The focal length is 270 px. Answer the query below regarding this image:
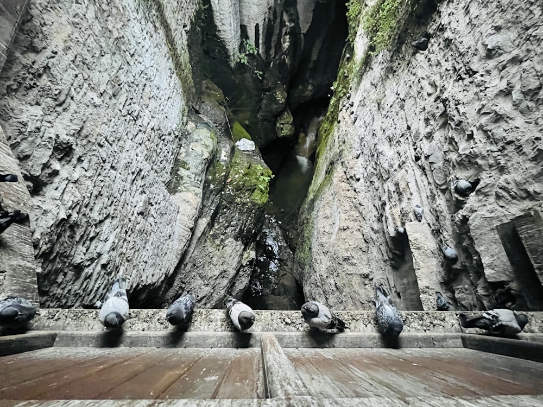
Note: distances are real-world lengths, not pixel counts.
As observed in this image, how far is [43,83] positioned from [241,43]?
6.28 m

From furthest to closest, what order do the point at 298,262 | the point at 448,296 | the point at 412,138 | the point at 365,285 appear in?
the point at 298,262
the point at 365,285
the point at 412,138
the point at 448,296

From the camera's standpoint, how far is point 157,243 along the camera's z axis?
374 centimetres

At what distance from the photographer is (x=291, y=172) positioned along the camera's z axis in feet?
31.9

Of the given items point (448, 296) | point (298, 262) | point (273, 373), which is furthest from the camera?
point (298, 262)

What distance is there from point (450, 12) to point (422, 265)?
2.92m

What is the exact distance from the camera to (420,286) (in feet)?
9.71

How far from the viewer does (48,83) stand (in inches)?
89.7

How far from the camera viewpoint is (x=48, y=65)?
229 centimetres

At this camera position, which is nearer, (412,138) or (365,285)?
(412,138)

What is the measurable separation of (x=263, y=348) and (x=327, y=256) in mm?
3828

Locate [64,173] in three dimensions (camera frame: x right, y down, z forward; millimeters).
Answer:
(-1817, -264, 2375)

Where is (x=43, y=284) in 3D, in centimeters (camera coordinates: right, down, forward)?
(-182, 65, 216)

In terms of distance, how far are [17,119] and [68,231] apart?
95 cm

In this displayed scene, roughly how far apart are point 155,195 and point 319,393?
347 centimetres

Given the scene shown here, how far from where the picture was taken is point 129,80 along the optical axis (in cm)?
349

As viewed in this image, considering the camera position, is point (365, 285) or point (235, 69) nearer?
point (365, 285)

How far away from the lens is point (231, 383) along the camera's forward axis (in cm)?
113

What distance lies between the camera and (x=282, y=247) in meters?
7.58

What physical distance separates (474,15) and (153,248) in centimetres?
452

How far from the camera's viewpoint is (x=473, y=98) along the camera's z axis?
102 inches

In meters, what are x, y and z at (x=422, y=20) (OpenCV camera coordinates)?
(2.04, -2.47, 3.66)

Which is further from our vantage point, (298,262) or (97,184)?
(298,262)
